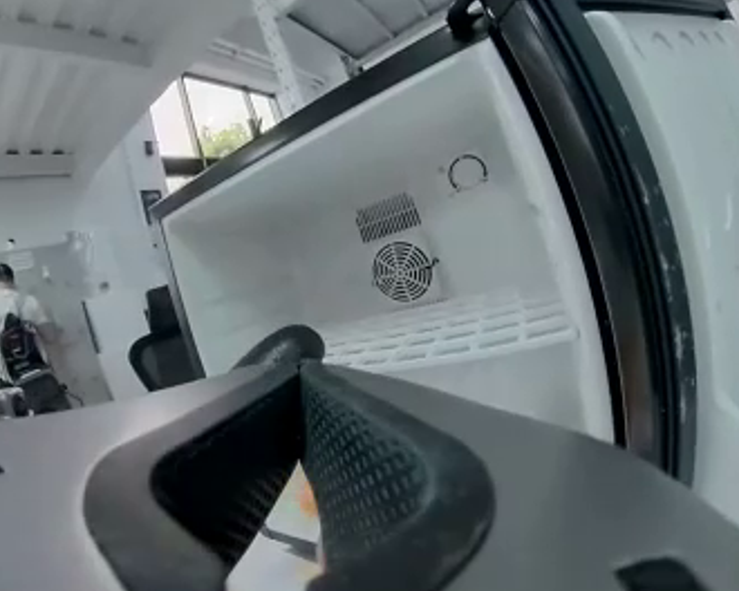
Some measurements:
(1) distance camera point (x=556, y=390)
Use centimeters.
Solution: The camera is 42.2cm from point (x=556, y=390).
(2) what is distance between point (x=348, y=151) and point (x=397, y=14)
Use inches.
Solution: About 44.2in.
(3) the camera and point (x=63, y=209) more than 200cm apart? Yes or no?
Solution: Yes
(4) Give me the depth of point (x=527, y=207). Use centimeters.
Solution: 37.3cm from the camera.
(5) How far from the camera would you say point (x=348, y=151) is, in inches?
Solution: Depth: 11.4in.
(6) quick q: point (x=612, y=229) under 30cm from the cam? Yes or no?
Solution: Yes
